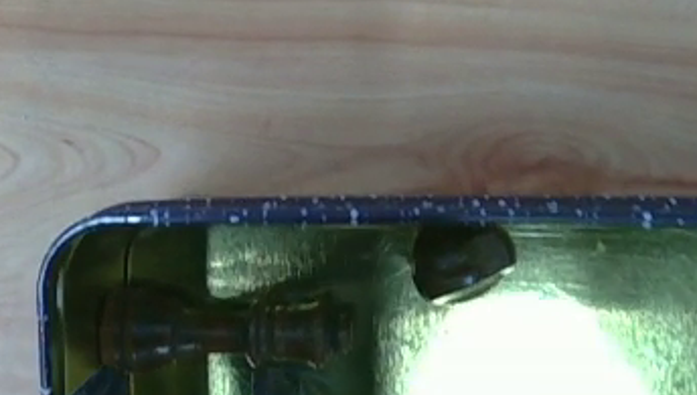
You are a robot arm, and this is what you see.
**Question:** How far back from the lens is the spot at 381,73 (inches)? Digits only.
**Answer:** 7.1

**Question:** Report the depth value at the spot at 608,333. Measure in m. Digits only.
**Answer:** 0.179

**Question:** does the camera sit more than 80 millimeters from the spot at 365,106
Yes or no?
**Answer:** yes

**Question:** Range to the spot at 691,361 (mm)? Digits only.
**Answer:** 179

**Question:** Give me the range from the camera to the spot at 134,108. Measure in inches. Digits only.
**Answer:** 7.2

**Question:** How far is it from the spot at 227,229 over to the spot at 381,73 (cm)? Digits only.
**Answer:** 4.4

